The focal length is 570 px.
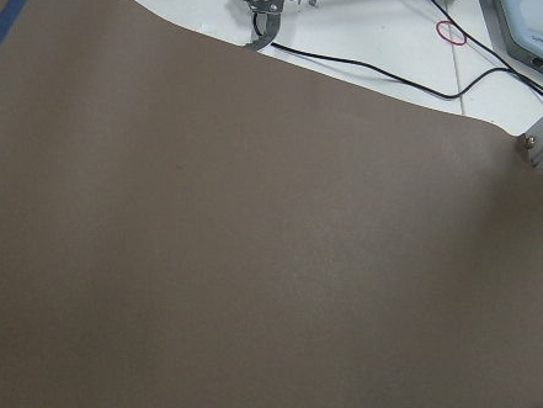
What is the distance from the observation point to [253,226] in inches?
12.46

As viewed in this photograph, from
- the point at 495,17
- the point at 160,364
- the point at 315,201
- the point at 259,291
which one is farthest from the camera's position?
the point at 495,17

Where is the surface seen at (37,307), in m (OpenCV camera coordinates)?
(-0.104, 0.046, 0.254)

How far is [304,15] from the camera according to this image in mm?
617

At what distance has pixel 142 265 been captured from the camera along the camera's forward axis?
0.281m

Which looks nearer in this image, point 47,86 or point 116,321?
point 116,321

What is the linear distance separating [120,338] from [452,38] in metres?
0.579

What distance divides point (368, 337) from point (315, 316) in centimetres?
3.1

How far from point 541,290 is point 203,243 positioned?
0.709 ft

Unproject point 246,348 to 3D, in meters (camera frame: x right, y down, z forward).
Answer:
(-0.012, 0.069, 0.278)

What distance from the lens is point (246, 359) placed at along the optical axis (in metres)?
0.274

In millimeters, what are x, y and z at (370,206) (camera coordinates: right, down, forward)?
(60, 1, 354)

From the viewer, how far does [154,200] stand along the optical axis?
11.95 inches

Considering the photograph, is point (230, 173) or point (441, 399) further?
point (230, 173)

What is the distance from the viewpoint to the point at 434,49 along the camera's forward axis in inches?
26.16

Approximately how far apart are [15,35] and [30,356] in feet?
0.634

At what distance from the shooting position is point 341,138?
377 mm

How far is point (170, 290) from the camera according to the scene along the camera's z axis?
28.0cm

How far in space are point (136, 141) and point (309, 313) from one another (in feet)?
0.442

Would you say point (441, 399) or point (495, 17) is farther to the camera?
point (495, 17)

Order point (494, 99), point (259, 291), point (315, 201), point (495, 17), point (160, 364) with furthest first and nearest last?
point (495, 17), point (494, 99), point (315, 201), point (259, 291), point (160, 364)

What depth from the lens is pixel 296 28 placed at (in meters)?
0.600

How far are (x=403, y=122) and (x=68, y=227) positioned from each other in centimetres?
24.1
